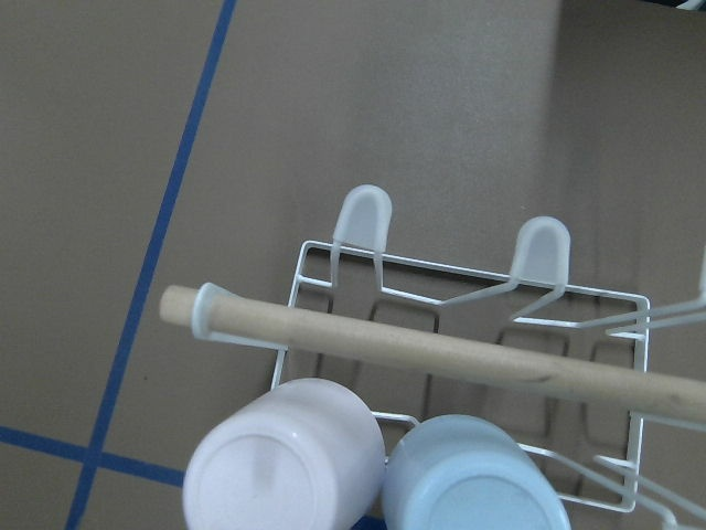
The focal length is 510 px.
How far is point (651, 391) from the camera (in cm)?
16.0
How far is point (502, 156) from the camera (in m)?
0.36
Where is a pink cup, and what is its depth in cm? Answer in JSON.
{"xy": [281, 465], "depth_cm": 17.7}
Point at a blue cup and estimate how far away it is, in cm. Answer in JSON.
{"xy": [474, 480], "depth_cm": 17.2}
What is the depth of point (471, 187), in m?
0.36
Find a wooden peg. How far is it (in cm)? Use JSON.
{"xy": [441, 356], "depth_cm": 16.6}
